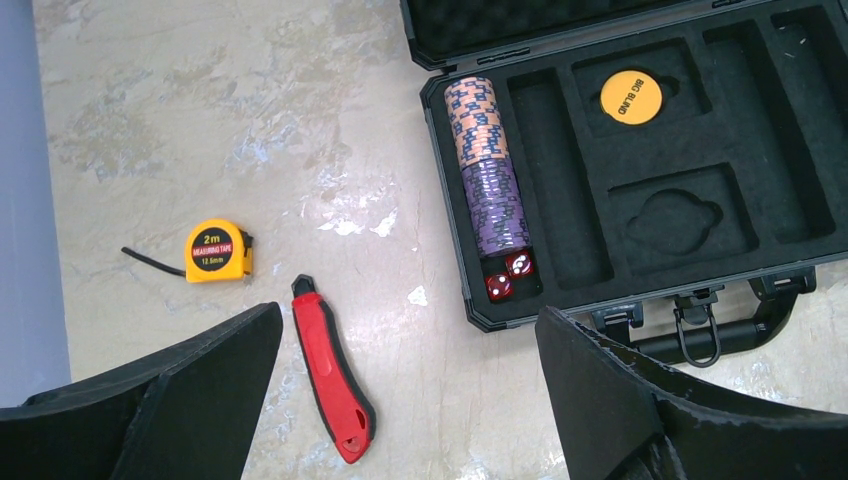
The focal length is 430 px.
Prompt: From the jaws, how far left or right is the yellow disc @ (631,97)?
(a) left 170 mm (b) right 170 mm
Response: b

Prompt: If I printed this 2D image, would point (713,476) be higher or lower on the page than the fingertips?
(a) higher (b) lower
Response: b

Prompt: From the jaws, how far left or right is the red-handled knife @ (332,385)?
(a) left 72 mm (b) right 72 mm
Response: a

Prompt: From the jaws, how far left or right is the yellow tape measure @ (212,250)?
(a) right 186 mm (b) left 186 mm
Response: b

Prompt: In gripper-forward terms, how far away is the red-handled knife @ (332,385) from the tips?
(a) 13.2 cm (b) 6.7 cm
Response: b

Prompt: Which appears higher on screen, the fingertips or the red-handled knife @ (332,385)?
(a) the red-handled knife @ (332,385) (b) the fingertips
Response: b

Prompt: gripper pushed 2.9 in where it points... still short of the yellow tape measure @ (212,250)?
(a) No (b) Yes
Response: b

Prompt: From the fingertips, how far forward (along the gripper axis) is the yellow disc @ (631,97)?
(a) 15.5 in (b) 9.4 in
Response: b

